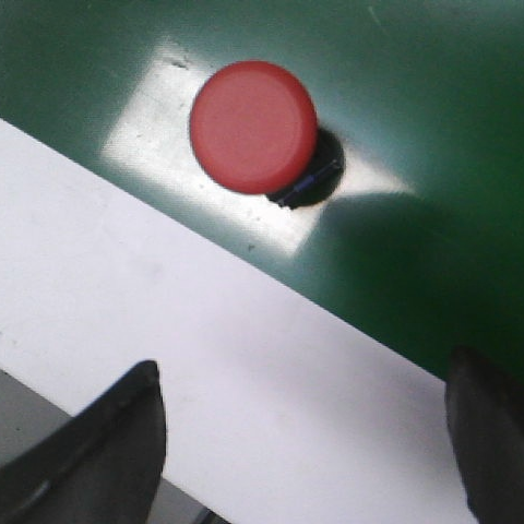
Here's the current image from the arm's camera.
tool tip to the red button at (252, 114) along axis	1 cm
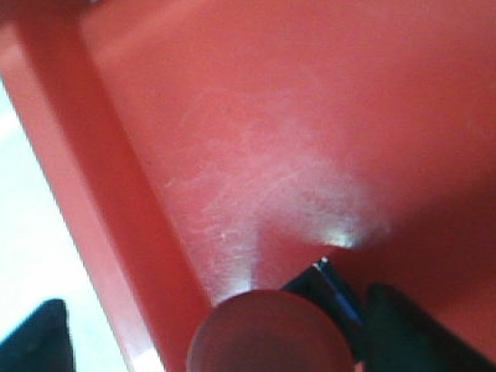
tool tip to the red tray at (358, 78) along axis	9 cm
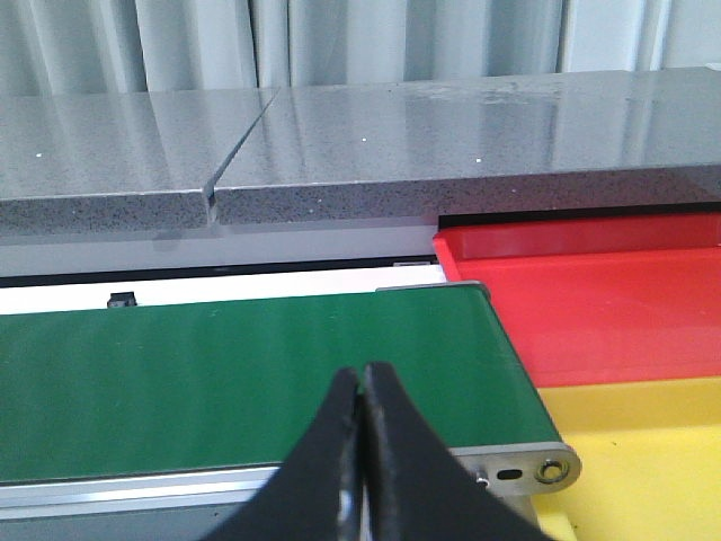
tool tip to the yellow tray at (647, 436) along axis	17 cm
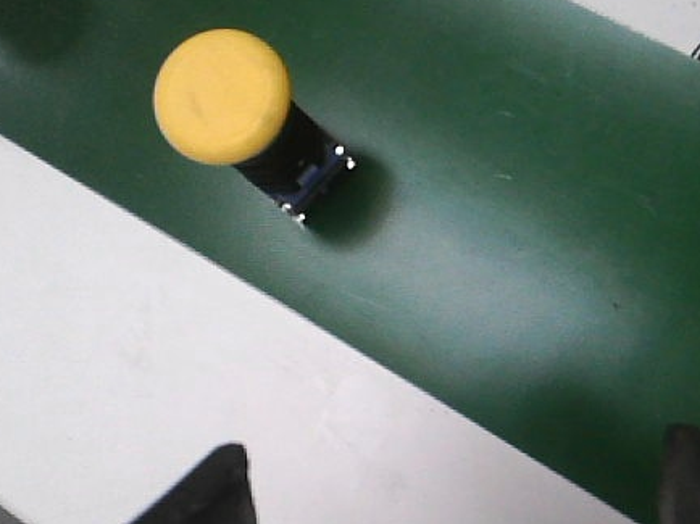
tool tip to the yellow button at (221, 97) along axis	9 cm
